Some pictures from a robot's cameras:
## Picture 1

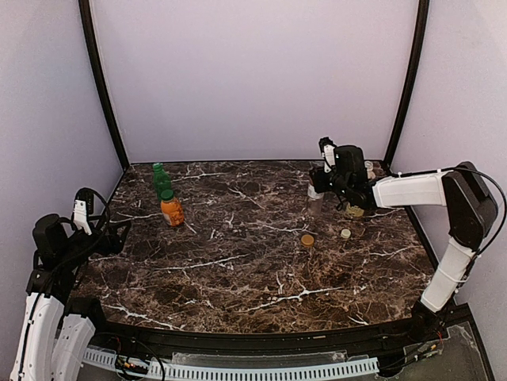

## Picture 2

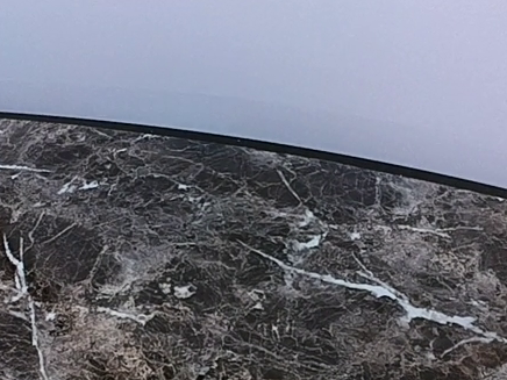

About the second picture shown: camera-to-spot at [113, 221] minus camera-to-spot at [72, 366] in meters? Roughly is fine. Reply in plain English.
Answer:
The gap is 0.09 metres.
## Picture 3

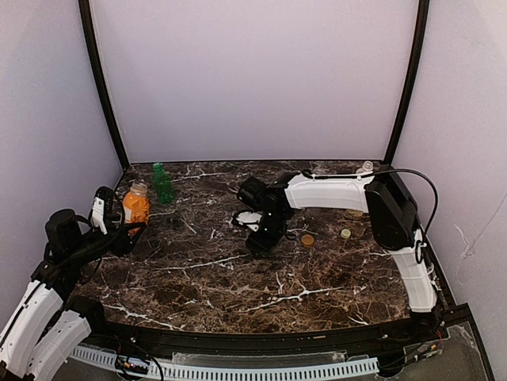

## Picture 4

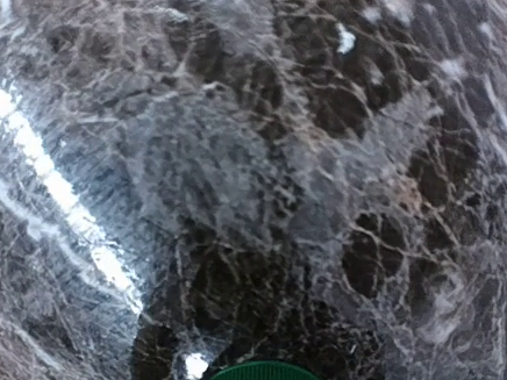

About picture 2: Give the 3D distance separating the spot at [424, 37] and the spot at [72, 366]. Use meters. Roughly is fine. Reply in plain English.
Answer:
My estimate is 0.38 metres.
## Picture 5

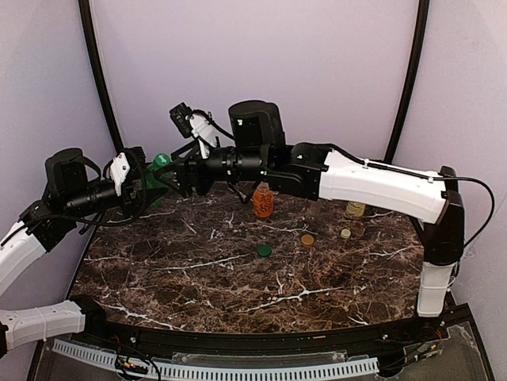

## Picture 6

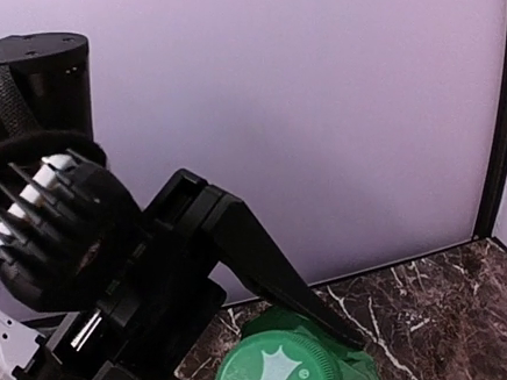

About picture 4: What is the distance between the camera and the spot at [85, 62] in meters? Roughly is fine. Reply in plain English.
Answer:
Somewhere near 0.08 metres.
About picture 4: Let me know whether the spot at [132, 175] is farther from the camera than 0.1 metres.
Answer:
No
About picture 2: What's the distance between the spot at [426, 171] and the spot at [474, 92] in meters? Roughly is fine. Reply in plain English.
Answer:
I'd say 0.11 metres.
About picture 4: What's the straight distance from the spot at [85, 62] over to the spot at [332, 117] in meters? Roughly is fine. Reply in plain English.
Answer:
About 0.06 metres apart.
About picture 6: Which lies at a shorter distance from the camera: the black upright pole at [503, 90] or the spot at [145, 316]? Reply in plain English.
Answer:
Closer: the spot at [145, 316]
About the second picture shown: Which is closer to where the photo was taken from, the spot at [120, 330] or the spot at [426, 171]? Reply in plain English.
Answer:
The spot at [120, 330] is nearer.
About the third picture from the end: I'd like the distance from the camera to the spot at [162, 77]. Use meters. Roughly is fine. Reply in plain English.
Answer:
That's 0.08 metres.
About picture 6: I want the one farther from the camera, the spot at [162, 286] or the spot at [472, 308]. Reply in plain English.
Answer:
The spot at [472, 308] is more distant.
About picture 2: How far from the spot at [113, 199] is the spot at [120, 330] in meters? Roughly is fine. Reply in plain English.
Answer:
roughly 0.14 metres
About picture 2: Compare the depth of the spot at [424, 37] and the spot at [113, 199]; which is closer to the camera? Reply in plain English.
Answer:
The spot at [424, 37] sits closer.
